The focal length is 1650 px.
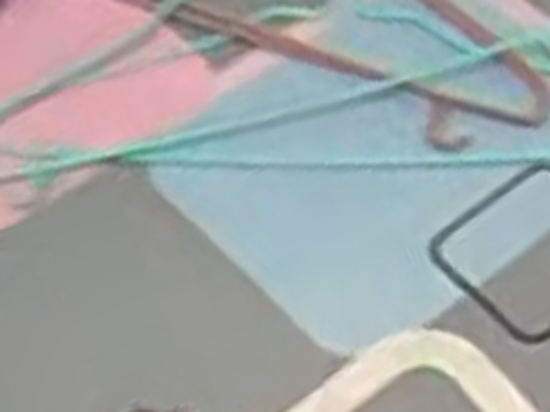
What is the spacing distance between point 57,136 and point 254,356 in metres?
0.222

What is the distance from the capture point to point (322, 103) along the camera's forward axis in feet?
3.378

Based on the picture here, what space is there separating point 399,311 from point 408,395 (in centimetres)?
5.3

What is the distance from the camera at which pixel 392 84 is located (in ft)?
3.395

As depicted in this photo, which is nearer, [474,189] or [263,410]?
[263,410]

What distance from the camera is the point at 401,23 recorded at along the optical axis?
1078 mm

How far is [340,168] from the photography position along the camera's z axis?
100.1 centimetres

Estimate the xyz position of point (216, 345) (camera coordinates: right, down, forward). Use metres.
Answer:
(-0.031, 0.076, 0.916)

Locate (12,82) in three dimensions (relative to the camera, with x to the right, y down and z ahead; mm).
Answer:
(-165, -79, 1071)

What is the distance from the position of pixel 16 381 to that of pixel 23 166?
0.163m

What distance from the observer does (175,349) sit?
91.5 cm

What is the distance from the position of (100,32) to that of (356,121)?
18.4cm

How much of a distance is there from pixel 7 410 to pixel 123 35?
0.923 feet

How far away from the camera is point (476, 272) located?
3.074 feet

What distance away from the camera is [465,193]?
982 mm

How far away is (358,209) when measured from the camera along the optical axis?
98.1cm

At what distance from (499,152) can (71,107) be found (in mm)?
272

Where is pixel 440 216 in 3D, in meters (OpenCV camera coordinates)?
(0.097, 0.006, 0.972)

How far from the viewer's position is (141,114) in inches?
41.12
